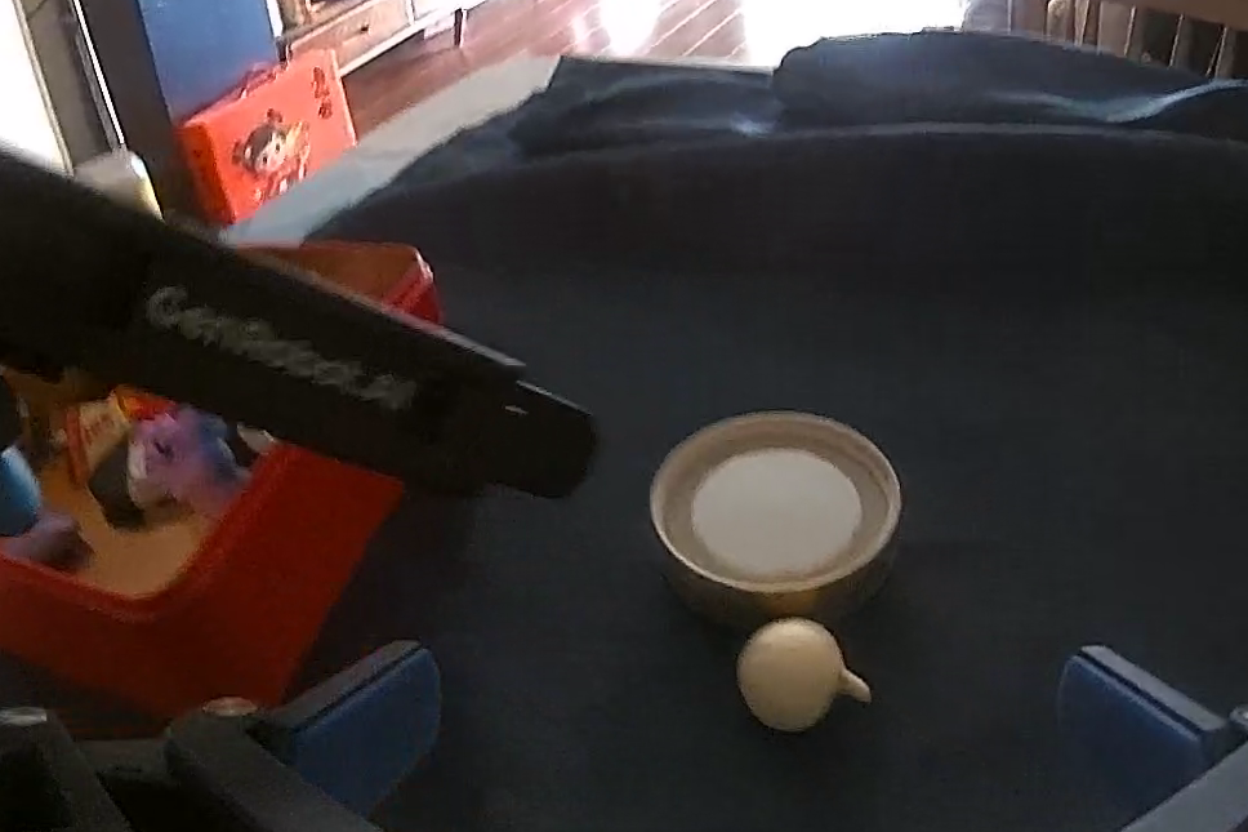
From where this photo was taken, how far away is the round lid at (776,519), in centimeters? 29.0 centimeters
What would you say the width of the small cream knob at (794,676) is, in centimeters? 2.9 centimeters
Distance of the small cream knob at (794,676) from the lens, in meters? 0.244 meters
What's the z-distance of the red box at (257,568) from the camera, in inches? 9.8 inches
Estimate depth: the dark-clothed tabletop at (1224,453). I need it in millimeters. 326 millimeters
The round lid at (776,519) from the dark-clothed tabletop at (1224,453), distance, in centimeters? 17.2 centimeters
